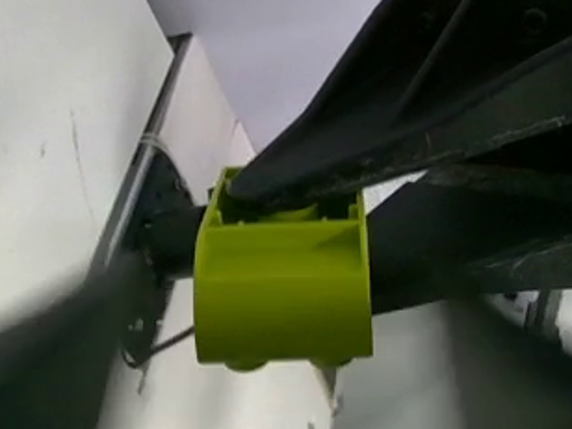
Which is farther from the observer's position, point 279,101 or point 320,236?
point 279,101

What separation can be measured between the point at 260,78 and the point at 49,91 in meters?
0.352

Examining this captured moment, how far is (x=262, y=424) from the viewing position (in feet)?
2.875

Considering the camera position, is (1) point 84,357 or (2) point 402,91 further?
(2) point 402,91

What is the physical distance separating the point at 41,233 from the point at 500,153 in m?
0.409

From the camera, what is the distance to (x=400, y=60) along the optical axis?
17.8cm

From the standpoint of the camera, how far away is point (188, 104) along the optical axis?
0.785 m

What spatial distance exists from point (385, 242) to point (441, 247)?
0.014 meters

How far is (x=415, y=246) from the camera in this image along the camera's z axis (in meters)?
0.167

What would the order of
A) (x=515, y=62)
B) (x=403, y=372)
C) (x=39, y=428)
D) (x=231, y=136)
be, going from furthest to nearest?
(x=403, y=372) > (x=231, y=136) > (x=515, y=62) > (x=39, y=428)

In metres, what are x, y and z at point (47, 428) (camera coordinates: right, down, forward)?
(-0.028, 0.025, 0.089)

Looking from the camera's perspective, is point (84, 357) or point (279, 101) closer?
point (84, 357)

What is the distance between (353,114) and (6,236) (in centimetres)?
38.6

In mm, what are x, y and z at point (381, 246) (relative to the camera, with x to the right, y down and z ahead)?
(23, 7, 171)

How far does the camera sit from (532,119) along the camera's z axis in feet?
0.469

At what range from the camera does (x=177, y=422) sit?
68.4 cm

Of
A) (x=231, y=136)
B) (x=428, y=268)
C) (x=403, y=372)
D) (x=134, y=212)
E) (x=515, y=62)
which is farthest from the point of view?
(x=403, y=372)

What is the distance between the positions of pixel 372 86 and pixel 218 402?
0.647m

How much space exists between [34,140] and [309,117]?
415 millimetres

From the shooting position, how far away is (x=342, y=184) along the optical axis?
5.79 inches

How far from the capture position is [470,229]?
0.168 metres

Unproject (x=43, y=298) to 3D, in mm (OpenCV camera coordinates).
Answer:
(-170, 58, 518)

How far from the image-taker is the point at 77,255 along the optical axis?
56.5 centimetres
